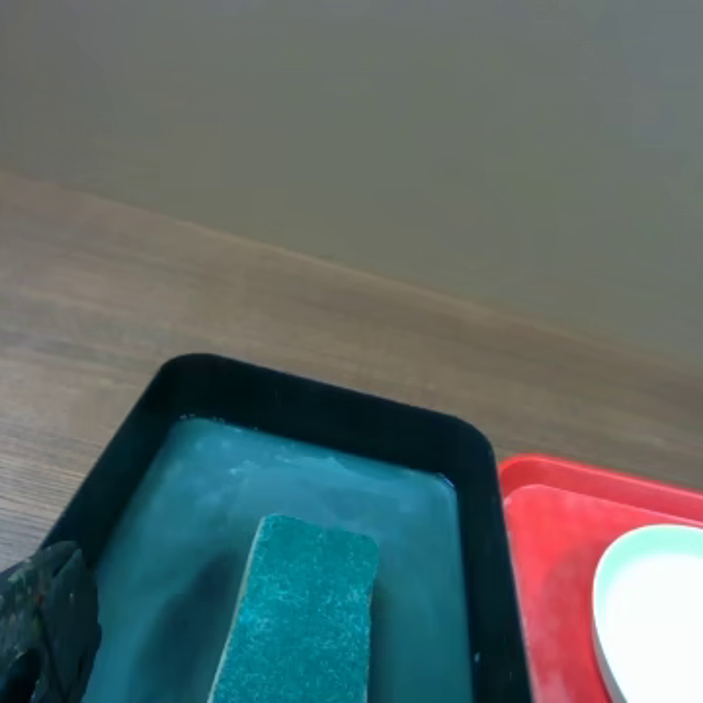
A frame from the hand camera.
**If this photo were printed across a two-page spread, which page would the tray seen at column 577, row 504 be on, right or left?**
right

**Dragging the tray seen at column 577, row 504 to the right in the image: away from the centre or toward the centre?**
away from the centre

